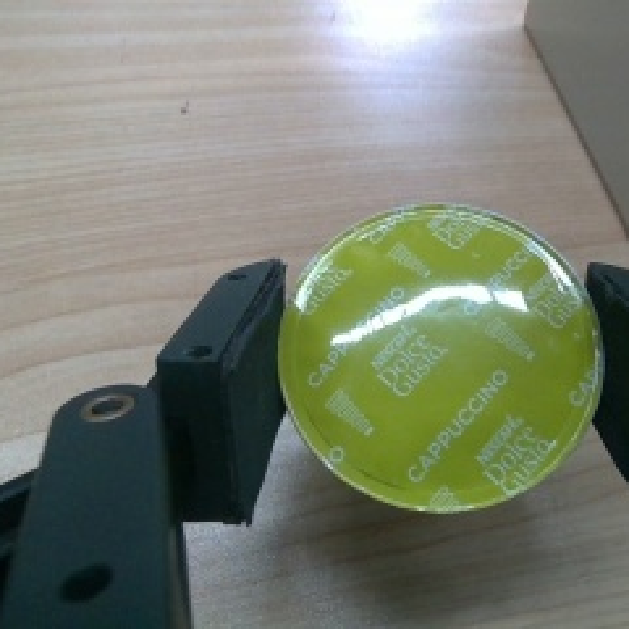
Question: Which is nearer in depth, the wooden table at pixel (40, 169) or the lime-green capsule? Answer in a sentence.
Answer: That would be the lime-green capsule.

Question: Determine whether the lime-green capsule is narrower than 30 mm. True or false?
Answer: False

